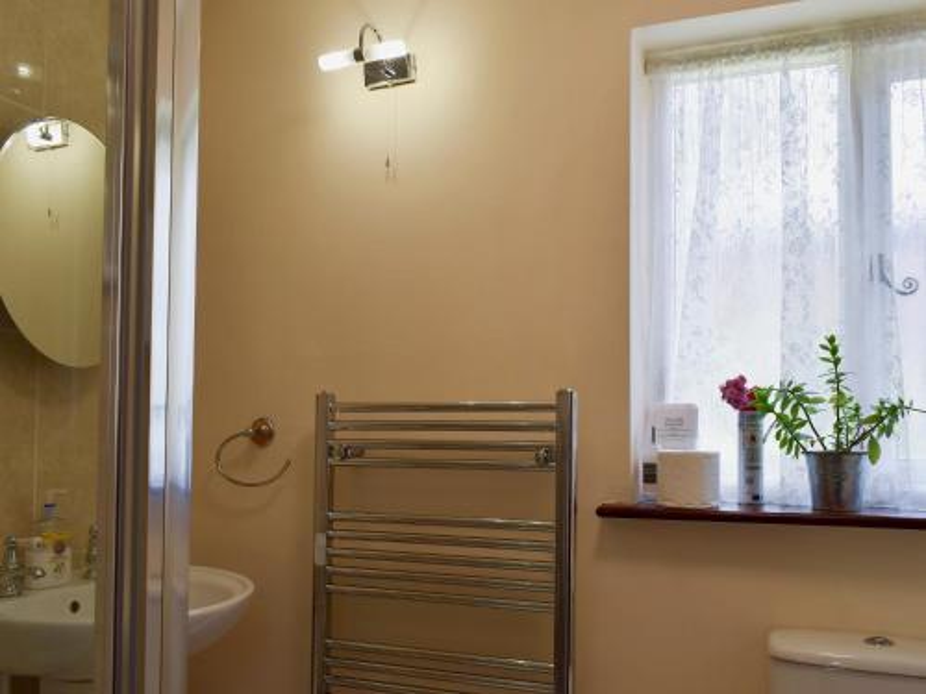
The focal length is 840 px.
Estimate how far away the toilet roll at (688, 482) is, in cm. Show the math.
Edges: (656, 479), (719, 479)
Physical size ≈ 12.2 cm
Apparent size = 719 − 656 = 63 px
Distance = focal length × physical size ÷ apparent size = 840 × 12.2 ÷ 63 = 162.7 cm
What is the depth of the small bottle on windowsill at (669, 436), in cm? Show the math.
Edges: (668, 403), (655, 498)
Physical size ≈ 19.8 cm
Apparent size = √((668 − 655)² + (498 − 403)²) = 96 px
Distance = focal length × physical size ÷ apparent size = 840 × 19.8 ÷ 96 = 173.2 cm
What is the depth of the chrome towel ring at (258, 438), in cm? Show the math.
Edges: (214, 470), (275, 432)
Physical size ≈ 17.0 cm
Apparent size = √((275 − 214)² + (470 − 432)²) = 72 px
Distance = focal length × physical size ÷ apparent size = 840 × 17.0 ÷ 72 = 198.3 cm
